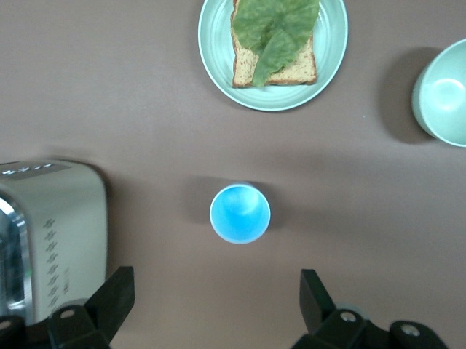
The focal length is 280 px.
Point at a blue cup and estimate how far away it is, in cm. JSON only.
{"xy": [240, 209], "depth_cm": 43.6}
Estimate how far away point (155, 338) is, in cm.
48.4
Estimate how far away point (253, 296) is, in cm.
46.5
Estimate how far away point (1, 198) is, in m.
0.26
